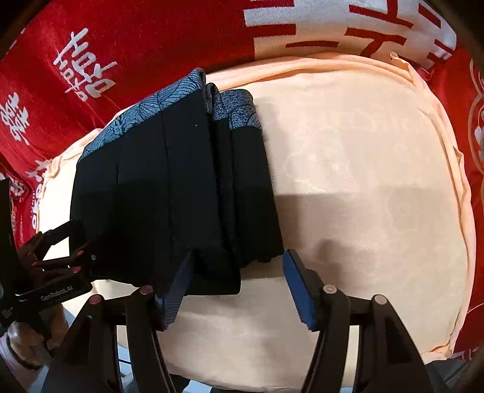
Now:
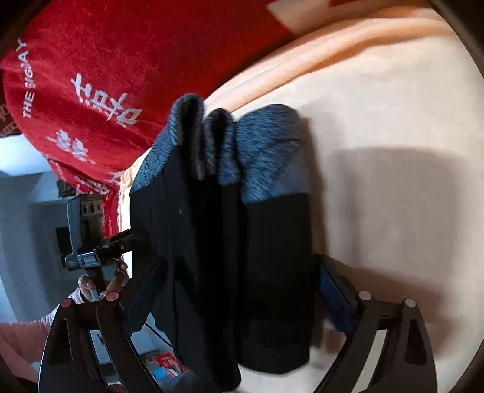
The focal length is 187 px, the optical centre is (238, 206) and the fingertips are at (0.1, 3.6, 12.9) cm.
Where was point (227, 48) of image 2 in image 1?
[208, 53]
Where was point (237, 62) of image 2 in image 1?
[210, 65]
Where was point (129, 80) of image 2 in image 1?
[128, 52]
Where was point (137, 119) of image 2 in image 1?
[102, 93]
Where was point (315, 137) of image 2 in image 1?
[260, 115]
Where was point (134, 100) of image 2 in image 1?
[119, 71]
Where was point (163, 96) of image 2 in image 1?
[145, 76]
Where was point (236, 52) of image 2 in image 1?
[213, 58]
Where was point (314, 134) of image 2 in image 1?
[260, 113]
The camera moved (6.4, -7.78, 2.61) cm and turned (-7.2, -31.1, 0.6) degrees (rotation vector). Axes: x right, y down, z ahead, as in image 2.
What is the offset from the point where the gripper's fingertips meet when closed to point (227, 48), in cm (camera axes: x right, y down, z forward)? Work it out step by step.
Match in image 1: (208, 53)
Lens distortion: too large to triangulate
Depth by eye: about 11.5 cm
Right of the camera: about -0.9 cm
Down from the camera: about -13.4 cm
From the fingertips = (right, down, depth) - fingertips = (-0.9, -13.4, 11.5) - (0.1, 3.6, 12.9) = (-1.0, -17.0, -1.4) cm
Between the fingers? no
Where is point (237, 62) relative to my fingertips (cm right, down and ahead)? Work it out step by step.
Match in image 1: (210, 65)
Lens distortion: too large to triangulate
Depth by eye: about 13.6 cm
Right of the camera: about -0.1 cm
Down from the camera: about -13.5 cm
From the fingertips = (right, down, depth) - fingertips = (-0.1, -13.5, 13.6) - (0.1, 3.6, 12.9) = (-0.2, -17.1, 0.7) cm
Between the fingers? no
